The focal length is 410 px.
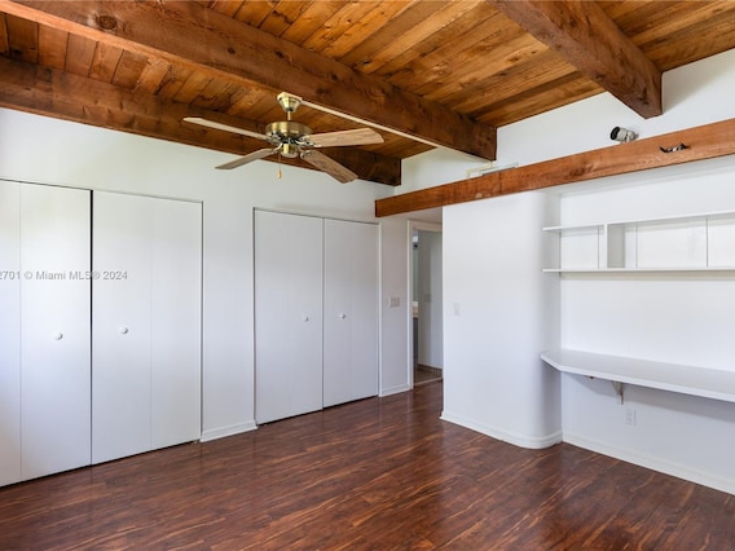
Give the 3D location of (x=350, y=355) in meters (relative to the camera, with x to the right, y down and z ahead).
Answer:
(-0.19, 0.88, 4.57)

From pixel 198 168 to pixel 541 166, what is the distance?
2.81 metres

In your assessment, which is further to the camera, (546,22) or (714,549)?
(714,549)

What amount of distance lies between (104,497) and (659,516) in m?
3.39

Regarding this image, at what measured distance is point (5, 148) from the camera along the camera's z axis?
2.79 m

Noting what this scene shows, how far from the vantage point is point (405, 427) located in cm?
381

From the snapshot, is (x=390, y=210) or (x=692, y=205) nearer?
(x=692, y=205)

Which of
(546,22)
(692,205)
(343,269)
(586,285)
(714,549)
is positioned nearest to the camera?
(546,22)

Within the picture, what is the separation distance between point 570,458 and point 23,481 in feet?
12.8

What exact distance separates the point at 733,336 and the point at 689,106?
1.52m

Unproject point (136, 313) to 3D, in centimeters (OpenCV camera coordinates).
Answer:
(-181, 30, 327)

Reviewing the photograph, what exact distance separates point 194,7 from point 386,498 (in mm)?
2943

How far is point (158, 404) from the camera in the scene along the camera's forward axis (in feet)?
11.0

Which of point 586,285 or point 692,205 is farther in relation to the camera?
point 586,285

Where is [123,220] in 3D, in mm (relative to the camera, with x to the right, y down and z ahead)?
(-1881, -424, 3212)

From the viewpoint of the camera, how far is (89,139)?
3077mm

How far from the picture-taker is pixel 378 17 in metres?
2.17

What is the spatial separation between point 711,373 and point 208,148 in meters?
4.09

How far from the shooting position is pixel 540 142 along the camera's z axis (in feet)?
11.4

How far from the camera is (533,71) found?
2754 millimetres

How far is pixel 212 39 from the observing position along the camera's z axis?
2.09 meters

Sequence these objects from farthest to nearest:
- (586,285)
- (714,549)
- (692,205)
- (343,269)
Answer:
(343,269)
(586,285)
(692,205)
(714,549)

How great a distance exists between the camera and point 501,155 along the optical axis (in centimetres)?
377
